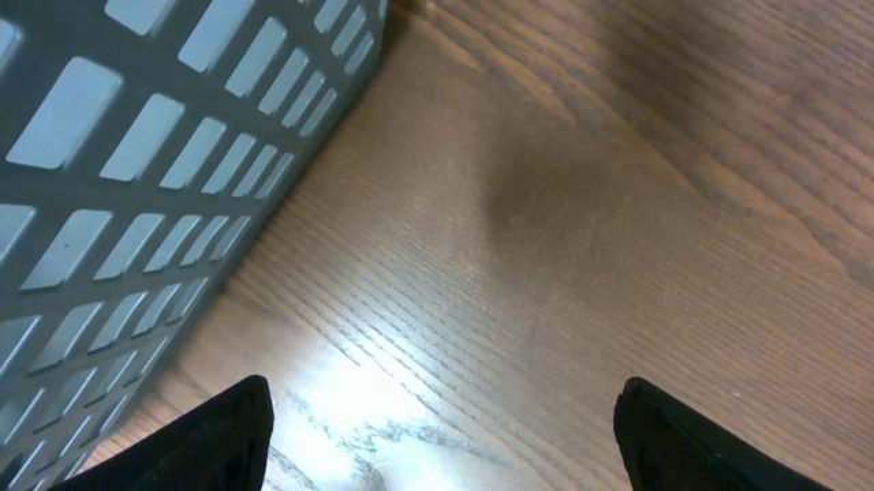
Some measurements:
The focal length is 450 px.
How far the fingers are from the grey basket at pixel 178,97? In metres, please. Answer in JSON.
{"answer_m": 0.105}
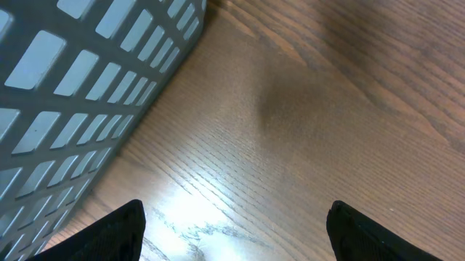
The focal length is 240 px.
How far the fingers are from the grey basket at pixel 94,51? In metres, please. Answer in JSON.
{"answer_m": 0.105}
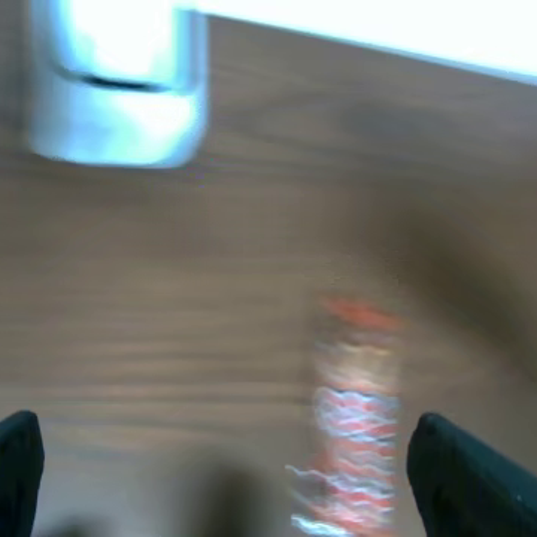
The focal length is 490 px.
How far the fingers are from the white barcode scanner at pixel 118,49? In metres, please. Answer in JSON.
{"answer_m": 0.270}
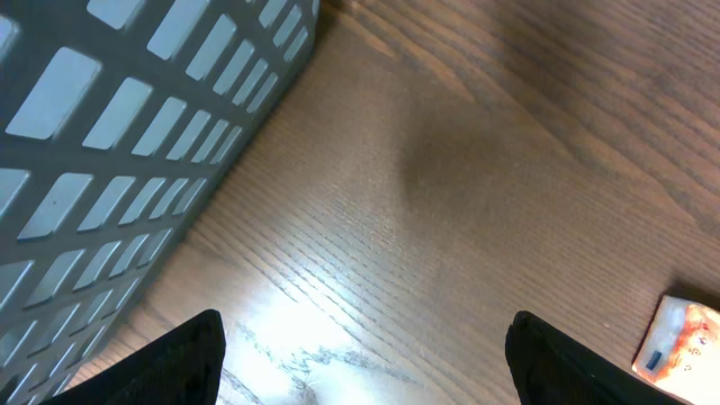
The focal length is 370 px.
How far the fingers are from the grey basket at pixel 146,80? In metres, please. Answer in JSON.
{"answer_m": 0.105}
